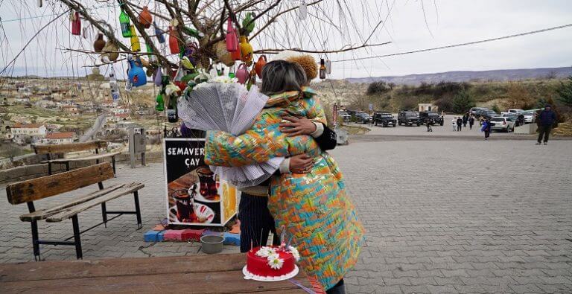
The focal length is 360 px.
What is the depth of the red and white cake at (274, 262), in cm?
164.7
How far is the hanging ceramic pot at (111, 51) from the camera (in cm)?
317.8
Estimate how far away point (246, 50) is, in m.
3.10
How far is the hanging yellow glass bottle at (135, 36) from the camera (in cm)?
327.5
